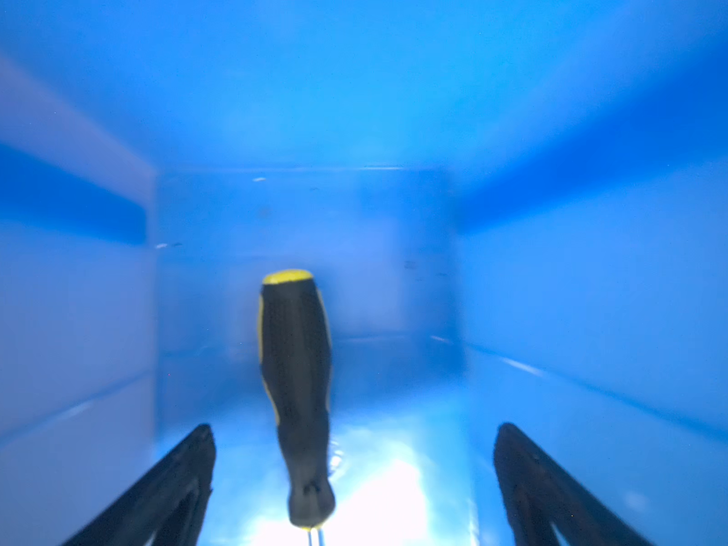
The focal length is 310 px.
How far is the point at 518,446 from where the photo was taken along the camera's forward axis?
8.6 cm

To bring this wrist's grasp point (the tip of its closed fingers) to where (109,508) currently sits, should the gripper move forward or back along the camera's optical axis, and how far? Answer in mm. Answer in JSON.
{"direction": "back", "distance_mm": 33}

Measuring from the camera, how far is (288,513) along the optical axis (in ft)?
0.466

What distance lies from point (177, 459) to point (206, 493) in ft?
0.066

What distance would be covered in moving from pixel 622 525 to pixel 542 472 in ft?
0.053

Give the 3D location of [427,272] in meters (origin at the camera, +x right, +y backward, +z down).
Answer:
(0.028, -0.138, 0.000)

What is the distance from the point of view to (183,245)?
5.01 inches

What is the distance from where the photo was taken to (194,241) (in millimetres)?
128

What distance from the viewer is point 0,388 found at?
0.069 metres

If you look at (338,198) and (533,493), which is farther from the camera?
(338,198)

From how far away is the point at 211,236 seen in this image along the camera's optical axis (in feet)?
0.426

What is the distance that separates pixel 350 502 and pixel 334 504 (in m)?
0.011

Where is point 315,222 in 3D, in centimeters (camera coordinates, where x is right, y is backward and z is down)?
(-2.1, -13.4, -2.1)

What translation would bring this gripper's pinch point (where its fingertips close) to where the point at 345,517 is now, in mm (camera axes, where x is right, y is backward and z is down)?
(-7, -50, 58)

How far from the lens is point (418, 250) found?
0.138 metres

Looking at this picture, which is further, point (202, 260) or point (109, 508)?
point (202, 260)

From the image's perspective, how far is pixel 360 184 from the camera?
0.478 ft

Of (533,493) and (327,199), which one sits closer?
(533,493)

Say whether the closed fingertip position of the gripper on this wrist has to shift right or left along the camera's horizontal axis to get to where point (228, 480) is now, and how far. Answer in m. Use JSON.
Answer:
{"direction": "left", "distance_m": 0.059}

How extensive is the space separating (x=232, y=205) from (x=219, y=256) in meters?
0.021

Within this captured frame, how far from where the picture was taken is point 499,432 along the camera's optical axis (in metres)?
0.097

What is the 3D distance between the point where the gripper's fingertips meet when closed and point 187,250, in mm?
99

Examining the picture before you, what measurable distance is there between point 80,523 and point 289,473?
0.069 metres

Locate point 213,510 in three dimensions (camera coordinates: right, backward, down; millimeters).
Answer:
(-69, -141, 102)

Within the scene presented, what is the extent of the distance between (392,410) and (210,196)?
0.393 feet
